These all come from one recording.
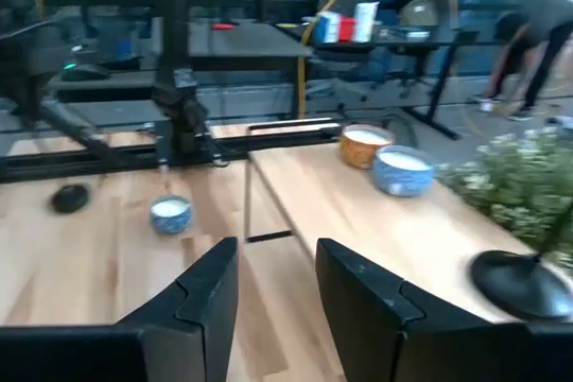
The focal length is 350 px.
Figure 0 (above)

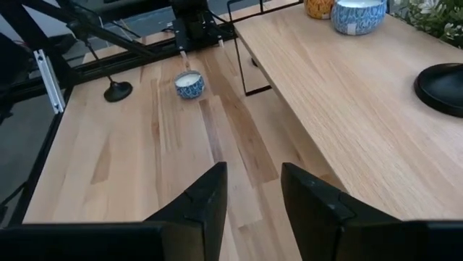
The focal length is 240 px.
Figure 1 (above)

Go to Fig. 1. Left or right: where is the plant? right
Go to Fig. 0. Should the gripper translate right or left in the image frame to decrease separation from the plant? right
